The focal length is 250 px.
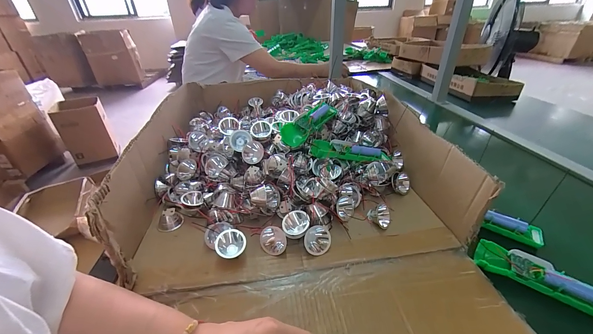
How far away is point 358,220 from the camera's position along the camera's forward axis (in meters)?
0.42

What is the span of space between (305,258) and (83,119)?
4.746ft

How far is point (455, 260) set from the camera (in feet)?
1.18

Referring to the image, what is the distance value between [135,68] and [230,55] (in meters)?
1.36

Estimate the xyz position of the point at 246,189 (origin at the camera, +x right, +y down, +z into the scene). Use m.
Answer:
(-0.090, 0.040, 0.450)

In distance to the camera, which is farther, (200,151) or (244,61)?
(244,61)

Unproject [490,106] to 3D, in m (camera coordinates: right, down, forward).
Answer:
(0.645, -0.201, 0.831)

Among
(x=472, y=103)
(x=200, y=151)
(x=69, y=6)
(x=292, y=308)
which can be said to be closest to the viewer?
(x=292, y=308)

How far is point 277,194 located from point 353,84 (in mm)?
408

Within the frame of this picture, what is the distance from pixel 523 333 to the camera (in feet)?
0.92

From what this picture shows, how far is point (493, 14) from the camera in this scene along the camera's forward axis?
1.01 metres

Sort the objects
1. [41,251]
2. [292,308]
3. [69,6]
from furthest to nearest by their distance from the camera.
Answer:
1. [69,6]
2. [292,308]
3. [41,251]

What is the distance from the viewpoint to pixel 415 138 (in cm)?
47.9

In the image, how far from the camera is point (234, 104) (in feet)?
2.23

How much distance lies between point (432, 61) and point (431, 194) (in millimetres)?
806

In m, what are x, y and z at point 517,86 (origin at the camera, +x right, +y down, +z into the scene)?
(0.684, -0.250, 0.776)

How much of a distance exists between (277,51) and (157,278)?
109.2cm

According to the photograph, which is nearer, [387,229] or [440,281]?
[440,281]

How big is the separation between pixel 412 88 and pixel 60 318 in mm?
1186

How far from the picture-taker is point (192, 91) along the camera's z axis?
0.63 m

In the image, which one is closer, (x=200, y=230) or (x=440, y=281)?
(x=440, y=281)

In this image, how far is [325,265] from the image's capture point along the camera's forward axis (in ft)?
1.21

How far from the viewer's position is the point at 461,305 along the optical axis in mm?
310
